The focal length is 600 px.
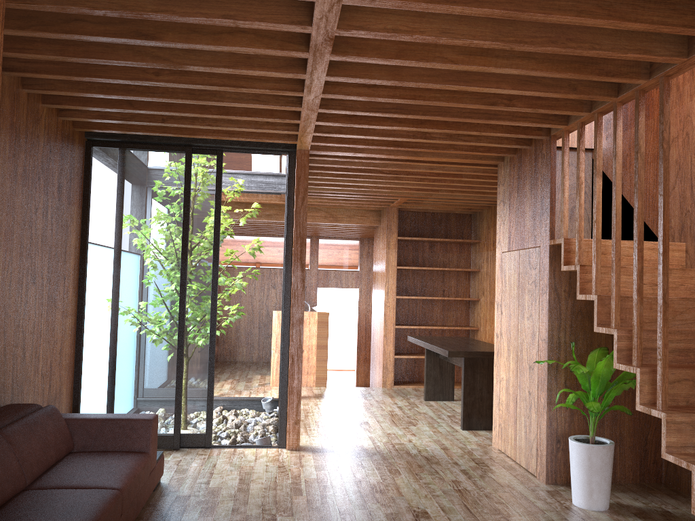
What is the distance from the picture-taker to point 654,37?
2651 mm

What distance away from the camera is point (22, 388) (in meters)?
3.51

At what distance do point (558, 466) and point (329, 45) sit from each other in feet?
9.79

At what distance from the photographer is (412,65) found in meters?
2.84

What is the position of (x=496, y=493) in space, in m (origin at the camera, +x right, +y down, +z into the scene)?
(0.86, 1.41, 3.70)

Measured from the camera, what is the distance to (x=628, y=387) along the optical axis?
340 cm

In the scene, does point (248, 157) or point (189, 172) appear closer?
point (189, 172)

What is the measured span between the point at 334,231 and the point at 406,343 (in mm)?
2306

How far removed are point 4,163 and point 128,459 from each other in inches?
66.5

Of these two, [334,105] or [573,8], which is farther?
[334,105]

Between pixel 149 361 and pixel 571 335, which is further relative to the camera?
pixel 149 361

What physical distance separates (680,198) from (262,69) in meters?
2.81

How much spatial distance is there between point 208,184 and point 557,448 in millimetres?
3132

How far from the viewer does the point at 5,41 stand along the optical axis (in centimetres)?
283

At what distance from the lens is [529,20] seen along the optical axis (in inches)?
91.9

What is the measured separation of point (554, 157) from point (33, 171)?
326cm

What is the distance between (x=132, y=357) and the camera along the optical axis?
4.46m

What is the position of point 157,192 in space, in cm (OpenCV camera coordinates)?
(-150, -54, 453)

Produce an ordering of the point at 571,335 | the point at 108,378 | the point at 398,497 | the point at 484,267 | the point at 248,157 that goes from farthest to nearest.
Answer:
the point at 484,267
the point at 248,157
the point at 108,378
the point at 571,335
the point at 398,497

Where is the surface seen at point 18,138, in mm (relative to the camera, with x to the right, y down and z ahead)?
(-1879, -699, 3339)

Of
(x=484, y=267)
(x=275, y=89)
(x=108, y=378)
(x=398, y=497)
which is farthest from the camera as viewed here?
(x=484, y=267)

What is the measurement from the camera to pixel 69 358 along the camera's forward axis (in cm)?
428

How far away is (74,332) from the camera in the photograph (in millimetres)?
4380
